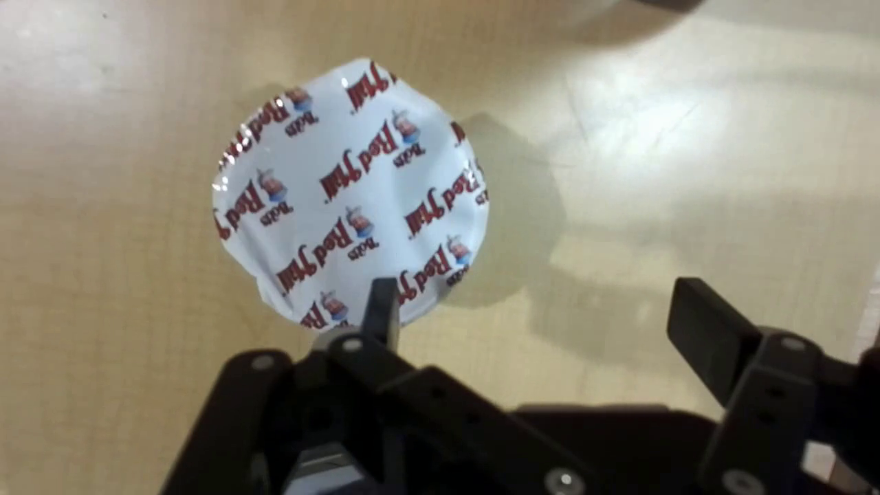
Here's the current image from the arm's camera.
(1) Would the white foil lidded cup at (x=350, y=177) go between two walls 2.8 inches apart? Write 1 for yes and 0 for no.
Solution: 0
